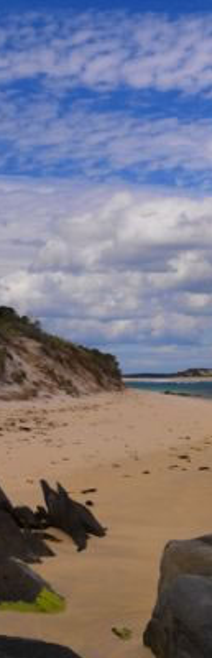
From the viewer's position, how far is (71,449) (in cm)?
2073

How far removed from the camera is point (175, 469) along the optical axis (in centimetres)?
1847

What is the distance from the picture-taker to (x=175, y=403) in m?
46.1

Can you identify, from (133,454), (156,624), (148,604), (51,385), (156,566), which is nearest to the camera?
(156,624)

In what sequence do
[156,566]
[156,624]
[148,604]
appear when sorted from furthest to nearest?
[156,566] → [148,604] → [156,624]

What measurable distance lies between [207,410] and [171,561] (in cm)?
3802

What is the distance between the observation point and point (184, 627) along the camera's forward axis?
4.89 m

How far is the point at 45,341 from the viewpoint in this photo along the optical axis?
46.1 metres

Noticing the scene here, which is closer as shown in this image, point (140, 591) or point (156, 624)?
point (156, 624)

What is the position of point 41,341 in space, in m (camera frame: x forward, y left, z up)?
(45.60, 3.52, -0.90)

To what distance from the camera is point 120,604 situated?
22.6 ft

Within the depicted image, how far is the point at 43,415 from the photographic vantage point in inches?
1216

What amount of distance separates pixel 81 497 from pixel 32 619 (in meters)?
7.57

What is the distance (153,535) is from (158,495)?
12.6ft

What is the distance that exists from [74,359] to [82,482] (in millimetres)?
31129

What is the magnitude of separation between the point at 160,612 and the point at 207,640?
71cm

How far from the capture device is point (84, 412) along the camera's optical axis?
34076 mm

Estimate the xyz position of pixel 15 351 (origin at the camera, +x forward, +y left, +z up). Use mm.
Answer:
(40499, 4411, -1287)

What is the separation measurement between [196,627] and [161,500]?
9.43 m

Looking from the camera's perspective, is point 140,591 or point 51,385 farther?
point 51,385

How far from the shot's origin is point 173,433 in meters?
28.1

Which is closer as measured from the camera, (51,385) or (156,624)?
(156,624)

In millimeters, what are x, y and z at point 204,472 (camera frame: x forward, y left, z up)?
(18424, -2249, -3361)
